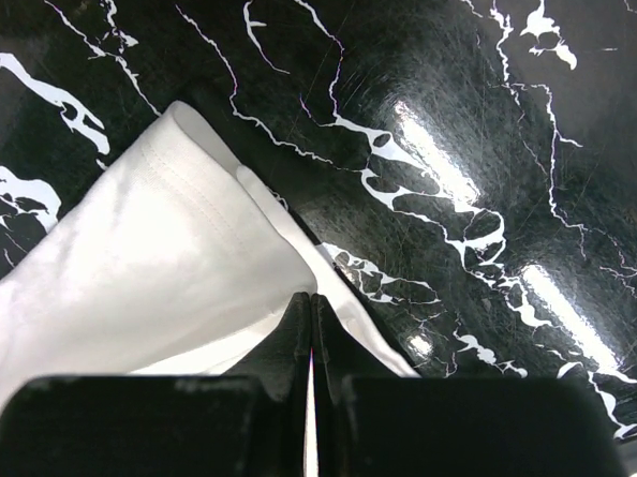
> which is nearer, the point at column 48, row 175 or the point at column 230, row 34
point at column 230, row 34
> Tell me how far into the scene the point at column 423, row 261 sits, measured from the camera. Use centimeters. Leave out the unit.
20.2
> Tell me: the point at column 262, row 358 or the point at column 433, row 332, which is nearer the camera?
point at column 262, row 358
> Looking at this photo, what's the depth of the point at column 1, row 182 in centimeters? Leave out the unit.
19.4
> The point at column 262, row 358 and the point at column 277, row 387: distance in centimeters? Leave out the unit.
1.8
